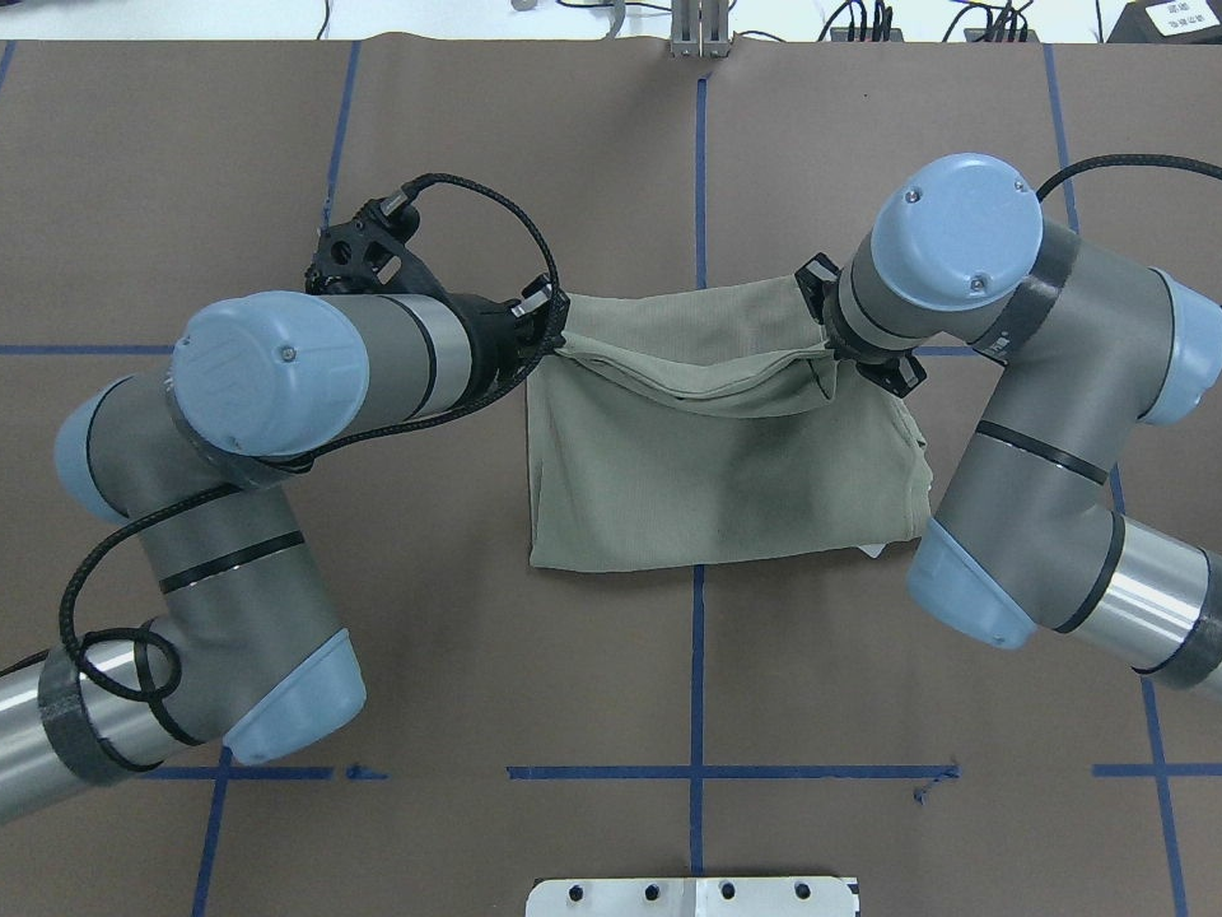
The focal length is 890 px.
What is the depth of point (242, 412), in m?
0.41
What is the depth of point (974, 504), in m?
0.48
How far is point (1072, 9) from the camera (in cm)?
120.6
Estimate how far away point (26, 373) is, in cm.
88.5
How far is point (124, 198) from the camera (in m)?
0.95
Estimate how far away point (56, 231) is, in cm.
93.5
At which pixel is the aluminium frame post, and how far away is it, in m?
(699, 28), 0.992 m
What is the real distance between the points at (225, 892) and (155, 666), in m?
0.37
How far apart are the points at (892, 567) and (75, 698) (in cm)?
61.1
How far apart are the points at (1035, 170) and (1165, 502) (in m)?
0.39
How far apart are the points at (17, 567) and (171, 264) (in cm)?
33.1
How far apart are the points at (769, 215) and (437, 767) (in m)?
0.64
